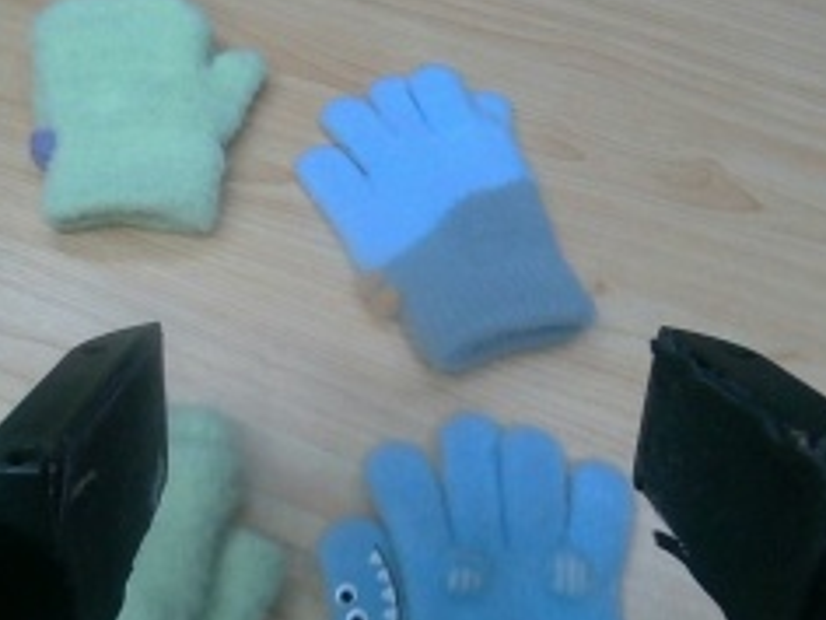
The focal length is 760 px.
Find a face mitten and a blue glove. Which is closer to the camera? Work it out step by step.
Face mitten: pixel (474, 583), depth ≈ 19.7 cm
Blue glove: pixel (418, 183), depth ≈ 26.7 cm
Comparison: 19.7 < 26.7
Answer: face mitten
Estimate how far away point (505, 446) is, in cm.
21.7
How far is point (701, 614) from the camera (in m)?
0.204
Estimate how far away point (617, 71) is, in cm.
31.7
